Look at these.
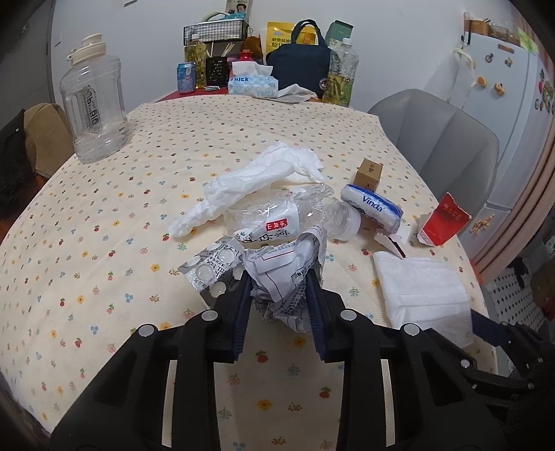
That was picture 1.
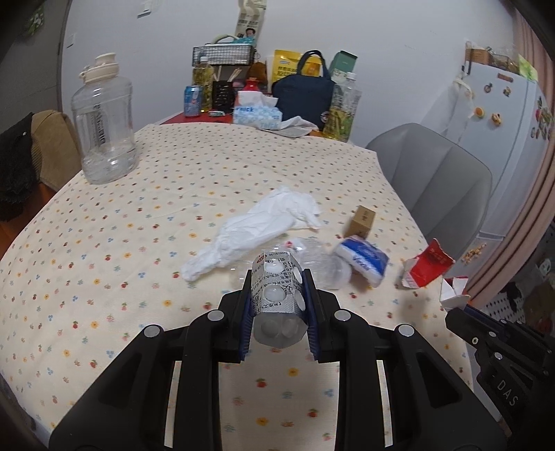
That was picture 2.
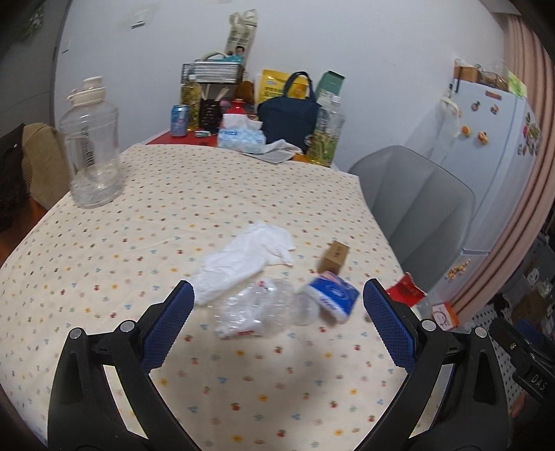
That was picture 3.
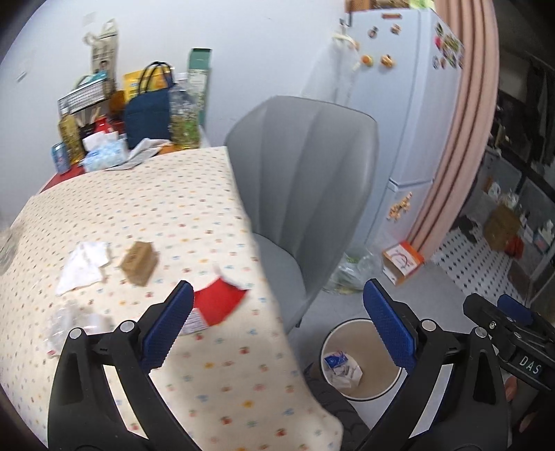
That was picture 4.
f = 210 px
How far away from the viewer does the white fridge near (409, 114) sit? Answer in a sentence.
The range from the camera to the white fridge near (409, 114) is 67.5 centimetres.
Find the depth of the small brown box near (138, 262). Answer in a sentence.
Seen from the camera, the small brown box near (138, 262) lies at a depth of 20.4 centimetres.
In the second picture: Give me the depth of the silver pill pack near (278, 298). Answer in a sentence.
The distance between the lens and the silver pill pack near (278, 298) is 8.9 centimetres.
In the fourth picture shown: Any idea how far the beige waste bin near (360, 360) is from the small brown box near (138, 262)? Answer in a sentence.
Taking depth into account, the beige waste bin near (360, 360) and the small brown box near (138, 262) are 75.1 centimetres apart.
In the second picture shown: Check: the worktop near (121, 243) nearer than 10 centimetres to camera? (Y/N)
N
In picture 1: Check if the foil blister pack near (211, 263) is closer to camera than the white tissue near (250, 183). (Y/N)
Y
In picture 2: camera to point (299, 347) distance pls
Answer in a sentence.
In camera coordinates, point (299, 347) has a depth of 15.3 centimetres.
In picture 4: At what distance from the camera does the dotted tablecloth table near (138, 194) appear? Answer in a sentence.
The dotted tablecloth table near (138, 194) is at a depth of 36.2 centimetres.
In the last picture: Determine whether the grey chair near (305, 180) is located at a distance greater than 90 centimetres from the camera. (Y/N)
N
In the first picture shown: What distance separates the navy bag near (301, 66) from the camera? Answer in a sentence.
The navy bag near (301, 66) appears at a camera distance of 54.2 centimetres.
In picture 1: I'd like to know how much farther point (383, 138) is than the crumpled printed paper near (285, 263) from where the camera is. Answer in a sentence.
Behind the crumpled printed paper near (285, 263), at a greater camera distance, sits point (383, 138), by 30.7 centimetres.
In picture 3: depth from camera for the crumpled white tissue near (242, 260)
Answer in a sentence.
The crumpled white tissue near (242, 260) sits 23.1 centimetres from the camera.
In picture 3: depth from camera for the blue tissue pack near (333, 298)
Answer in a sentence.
Judging by eye, the blue tissue pack near (333, 298) is 19.7 centimetres from the camera.
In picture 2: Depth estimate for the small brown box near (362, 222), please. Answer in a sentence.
The estimated depth of the small brown box near (362, 222) from the camera is 24.8 centimetres.
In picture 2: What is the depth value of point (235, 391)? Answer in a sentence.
The range from the camera to point (235, 391) is 11.7 centimetres.
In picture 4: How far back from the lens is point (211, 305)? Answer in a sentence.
The image puts point (211, 305) at a depth of 20.7 centimetres.
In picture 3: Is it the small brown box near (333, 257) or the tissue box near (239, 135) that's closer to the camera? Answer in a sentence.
Of the small brown box near (333, 257) and the tissue box near (239, 135), the camera is closer to the small brown box.
